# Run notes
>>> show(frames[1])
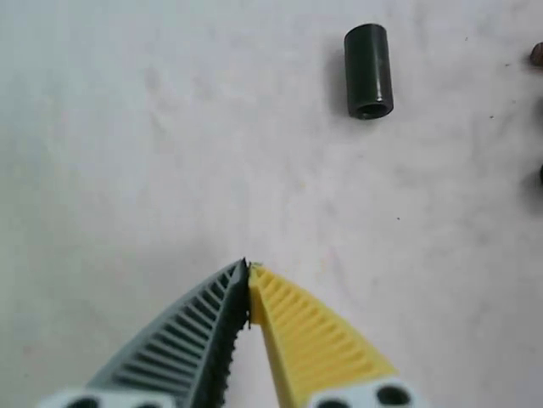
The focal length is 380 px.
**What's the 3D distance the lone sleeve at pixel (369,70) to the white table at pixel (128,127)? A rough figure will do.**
0.11m

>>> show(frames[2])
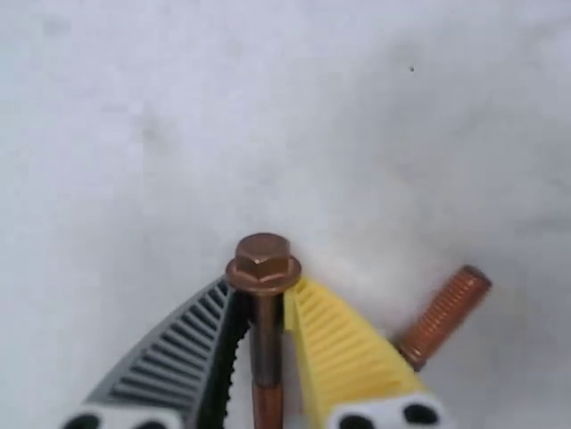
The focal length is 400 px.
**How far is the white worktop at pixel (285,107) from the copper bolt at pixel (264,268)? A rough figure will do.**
0.05m

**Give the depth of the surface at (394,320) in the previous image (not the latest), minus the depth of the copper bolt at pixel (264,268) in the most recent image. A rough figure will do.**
0.04m

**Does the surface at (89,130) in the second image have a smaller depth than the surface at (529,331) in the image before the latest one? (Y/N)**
Y

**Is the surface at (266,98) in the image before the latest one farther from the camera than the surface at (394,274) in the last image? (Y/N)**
Y

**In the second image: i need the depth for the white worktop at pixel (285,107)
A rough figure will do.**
0.11m

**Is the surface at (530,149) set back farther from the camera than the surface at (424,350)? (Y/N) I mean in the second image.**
N

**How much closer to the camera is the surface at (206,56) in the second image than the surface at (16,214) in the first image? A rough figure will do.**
0.05m

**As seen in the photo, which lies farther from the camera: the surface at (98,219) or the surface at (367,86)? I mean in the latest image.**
the surface at (98,219)

